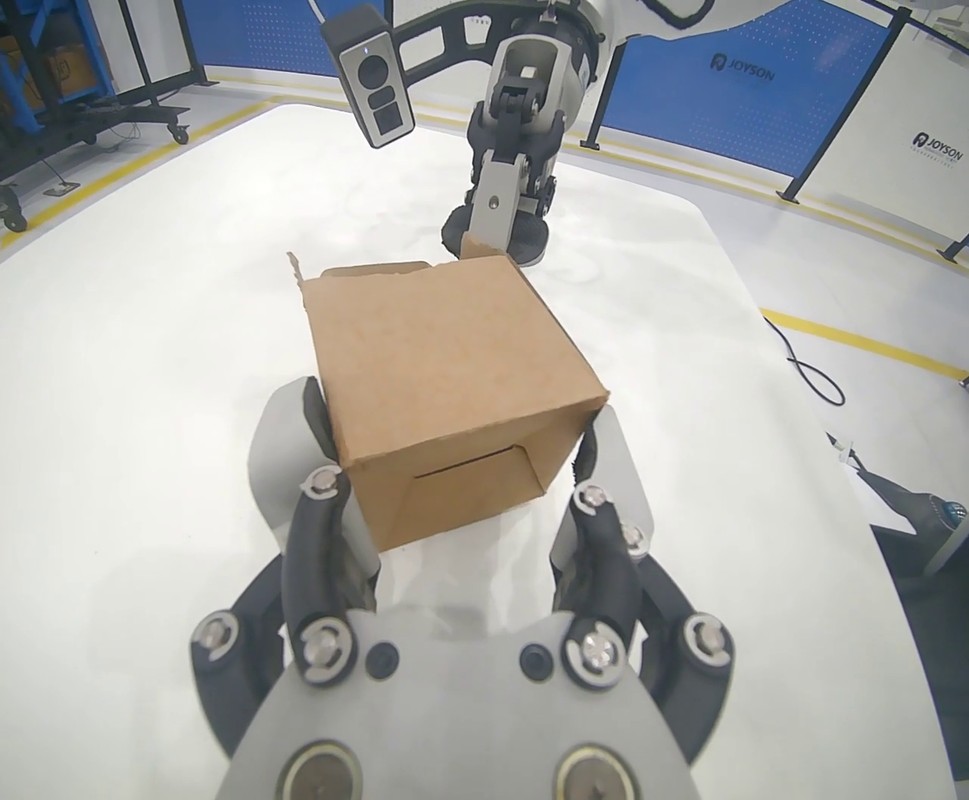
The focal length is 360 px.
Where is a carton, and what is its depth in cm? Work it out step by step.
Position in the image: (447, 363)
Opposite edges: (331, 420), (572, 343)
Apparent size = sqrt((572 - 331)^2 + (420 - 343)^2) = 253 px
Real size: about 8.1 cm
Depth = focal length * real size / apparent size = 360 * 8.1 / 253 = 11.5 cm
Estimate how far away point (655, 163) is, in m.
2.445
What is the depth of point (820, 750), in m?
0.124
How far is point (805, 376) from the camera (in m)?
1.227
